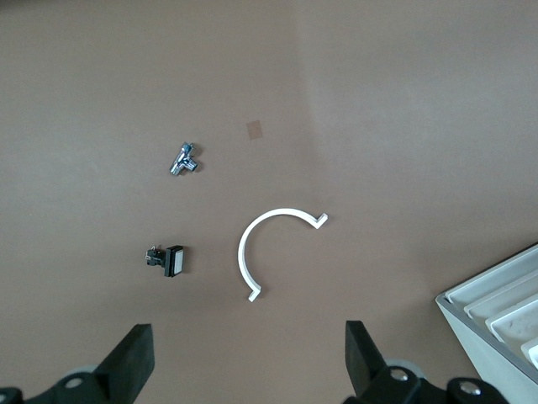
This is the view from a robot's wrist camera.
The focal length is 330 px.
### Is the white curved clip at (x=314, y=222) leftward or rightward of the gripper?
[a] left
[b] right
[b] right

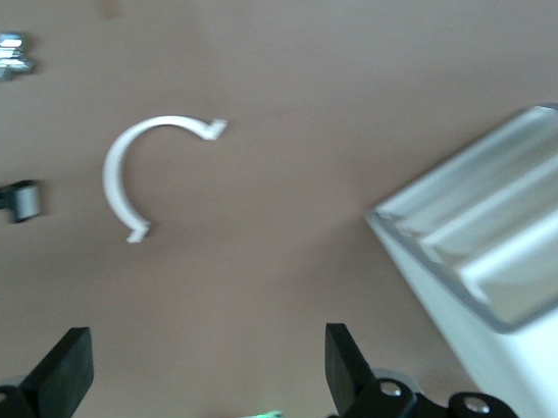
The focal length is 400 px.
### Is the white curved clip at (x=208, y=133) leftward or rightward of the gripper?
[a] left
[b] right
[a] left

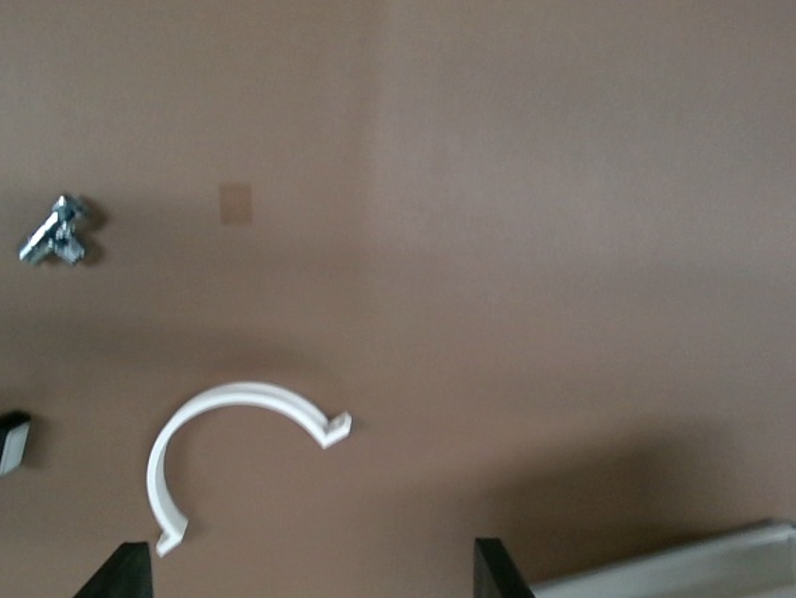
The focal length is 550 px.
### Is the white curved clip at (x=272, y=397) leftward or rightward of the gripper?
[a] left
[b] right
[a] left

